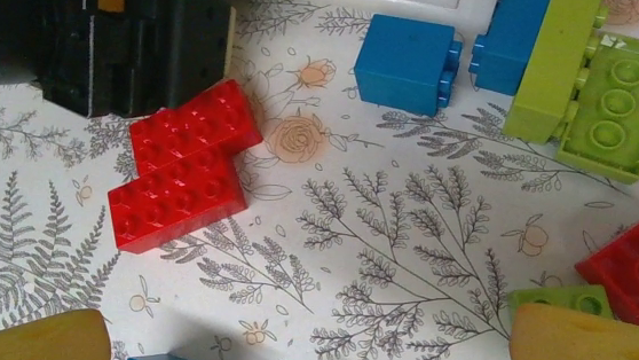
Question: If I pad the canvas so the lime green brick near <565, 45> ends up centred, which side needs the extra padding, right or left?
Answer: right

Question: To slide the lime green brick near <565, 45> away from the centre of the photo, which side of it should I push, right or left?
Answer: left

